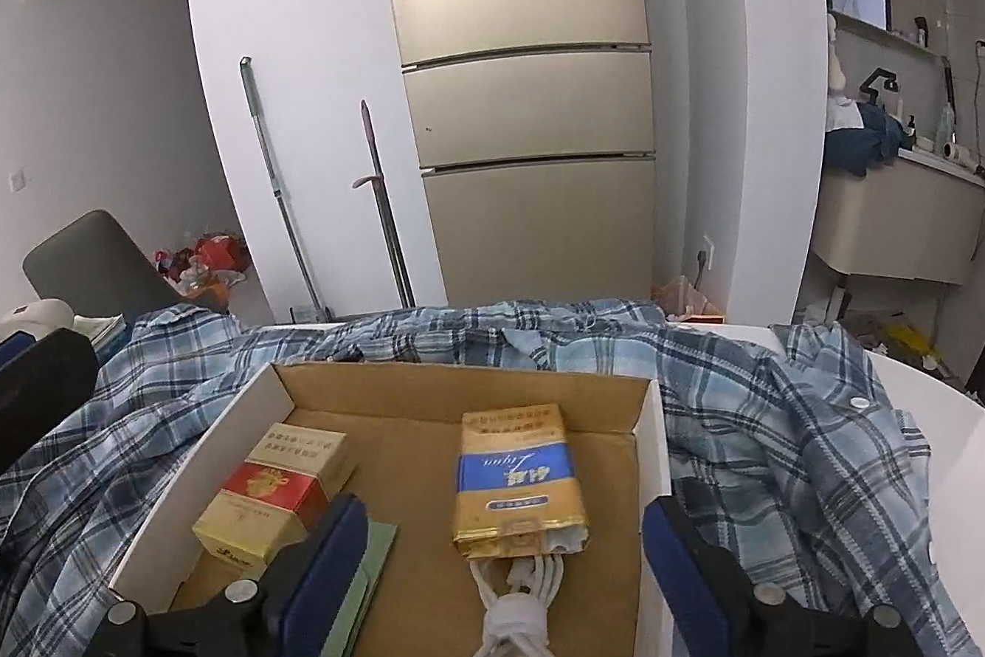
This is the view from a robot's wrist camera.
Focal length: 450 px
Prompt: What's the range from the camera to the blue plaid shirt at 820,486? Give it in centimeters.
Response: 16.5 centimeters

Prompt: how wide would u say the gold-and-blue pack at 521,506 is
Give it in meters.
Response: 0.054 meters

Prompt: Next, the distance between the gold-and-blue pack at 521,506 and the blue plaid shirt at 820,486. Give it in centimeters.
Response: 13.8 centimeters

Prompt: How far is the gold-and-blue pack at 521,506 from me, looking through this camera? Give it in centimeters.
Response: 19.0 centimeters

